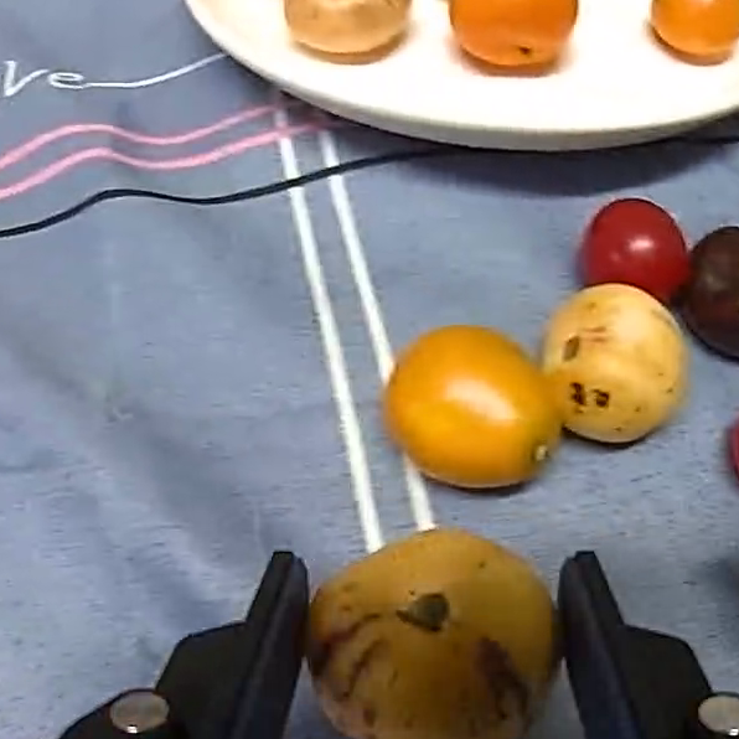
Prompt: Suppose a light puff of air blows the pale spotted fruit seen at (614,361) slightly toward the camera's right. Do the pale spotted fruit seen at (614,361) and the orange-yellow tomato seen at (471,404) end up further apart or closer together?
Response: further apart

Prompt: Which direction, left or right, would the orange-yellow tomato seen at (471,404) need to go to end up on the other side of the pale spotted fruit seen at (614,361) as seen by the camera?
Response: right

